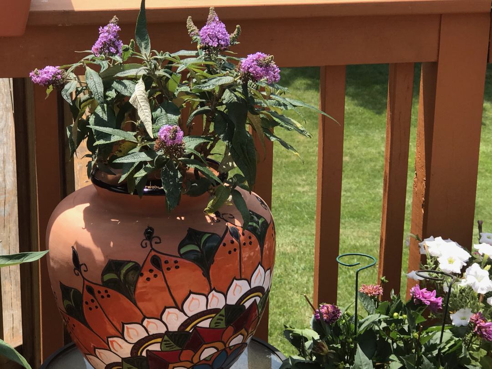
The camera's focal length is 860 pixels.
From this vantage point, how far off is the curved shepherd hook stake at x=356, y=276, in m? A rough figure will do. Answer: 1.8
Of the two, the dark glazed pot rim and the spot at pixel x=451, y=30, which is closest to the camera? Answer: dark glazed pot rim
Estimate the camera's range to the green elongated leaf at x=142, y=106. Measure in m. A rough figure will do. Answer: 1.6
